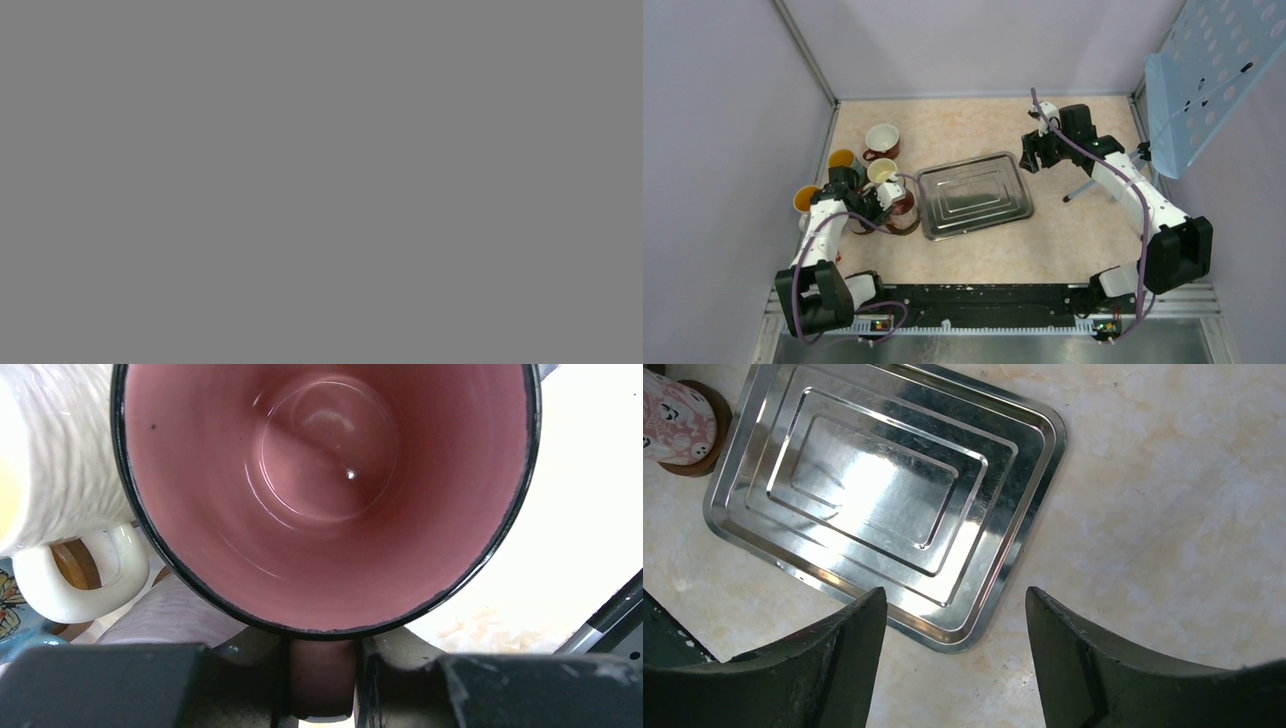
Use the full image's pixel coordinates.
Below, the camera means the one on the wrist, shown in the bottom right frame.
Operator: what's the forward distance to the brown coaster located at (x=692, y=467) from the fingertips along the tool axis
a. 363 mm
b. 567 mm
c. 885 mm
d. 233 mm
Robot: d
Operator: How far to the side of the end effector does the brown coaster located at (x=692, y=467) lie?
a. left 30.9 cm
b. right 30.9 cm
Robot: a
